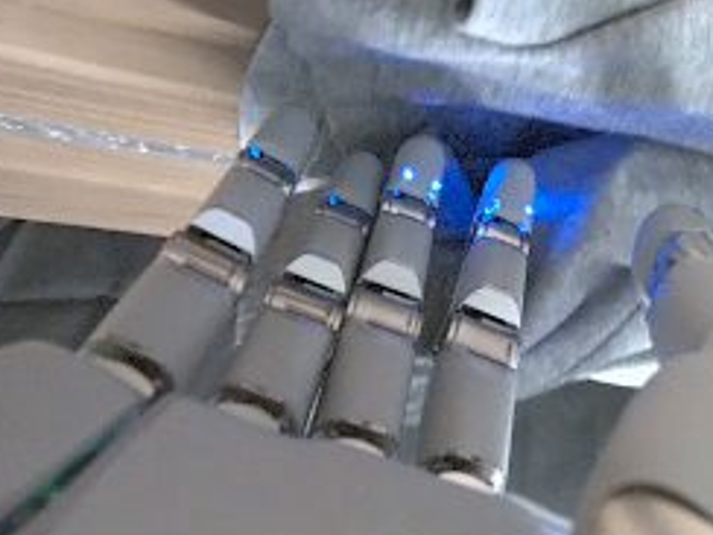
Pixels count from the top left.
Of the point at column 454, row 103 and the point at column 401, row 515, the one nearer the lens is the point at column 401, row 515.
The distance between the lens and the point at column 369, row 54 is 12.8 cm.
The shorts @ column 658, row 59 lies at roughly 13.0 cm from the camera.
Depth-wise, of the point at column 229, row 504 and the point at column 486, row 279, the nearer is the point at column 229, row 504.
